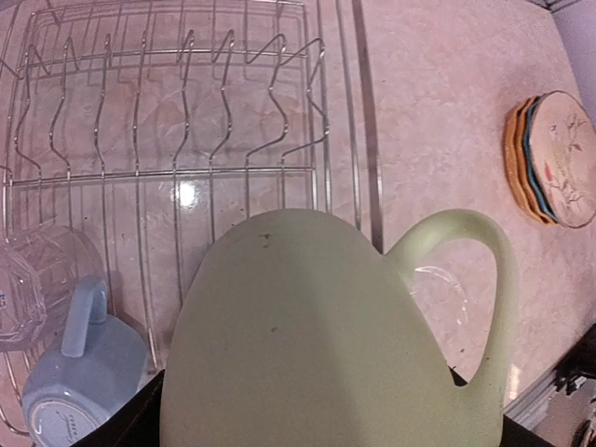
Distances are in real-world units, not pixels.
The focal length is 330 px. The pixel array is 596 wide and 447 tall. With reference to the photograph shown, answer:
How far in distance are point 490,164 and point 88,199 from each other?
1.517ft

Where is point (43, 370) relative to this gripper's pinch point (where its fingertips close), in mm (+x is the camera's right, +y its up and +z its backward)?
(-147, -33, -41)

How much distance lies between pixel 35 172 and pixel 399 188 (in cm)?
36.4

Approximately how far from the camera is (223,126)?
283 mm

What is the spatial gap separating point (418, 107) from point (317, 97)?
12.5 cm

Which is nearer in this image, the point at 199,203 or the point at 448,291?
the point at 199,203

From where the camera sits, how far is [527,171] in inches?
13.85

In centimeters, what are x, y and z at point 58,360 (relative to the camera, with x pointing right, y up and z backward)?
(-14.0, -7.9, -14.4)

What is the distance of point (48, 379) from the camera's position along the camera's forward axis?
5.12 inches

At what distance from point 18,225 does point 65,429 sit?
7.85 inches

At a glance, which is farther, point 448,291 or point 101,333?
point 448,291

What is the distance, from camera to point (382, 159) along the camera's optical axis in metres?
0.33

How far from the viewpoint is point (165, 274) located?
27.1 cm

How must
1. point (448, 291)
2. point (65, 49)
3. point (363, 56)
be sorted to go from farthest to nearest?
point (448, 291), point (363, 56), point (65, 49)

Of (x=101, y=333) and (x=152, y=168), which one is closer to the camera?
(x=101, y=333)

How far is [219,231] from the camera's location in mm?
284

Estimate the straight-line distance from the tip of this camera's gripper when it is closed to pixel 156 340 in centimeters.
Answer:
22.4

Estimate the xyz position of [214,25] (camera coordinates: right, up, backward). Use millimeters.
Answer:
(-83, 195, -276)

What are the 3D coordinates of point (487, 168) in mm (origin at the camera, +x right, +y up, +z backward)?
(247, 73, -379)

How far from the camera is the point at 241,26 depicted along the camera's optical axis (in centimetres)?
28.4

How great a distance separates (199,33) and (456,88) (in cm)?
31.1

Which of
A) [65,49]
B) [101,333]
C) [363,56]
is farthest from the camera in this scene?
[363,56]

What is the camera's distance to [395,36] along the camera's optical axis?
13.21 inches

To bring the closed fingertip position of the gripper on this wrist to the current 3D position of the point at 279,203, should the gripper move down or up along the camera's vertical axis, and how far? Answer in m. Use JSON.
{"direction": "up", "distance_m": 0.070}

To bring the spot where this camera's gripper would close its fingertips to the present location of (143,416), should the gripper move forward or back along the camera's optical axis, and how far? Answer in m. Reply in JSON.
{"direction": "back", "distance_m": 0.034}

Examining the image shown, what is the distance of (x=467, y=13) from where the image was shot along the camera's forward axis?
1.233ft

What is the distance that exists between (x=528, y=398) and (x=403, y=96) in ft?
1.83
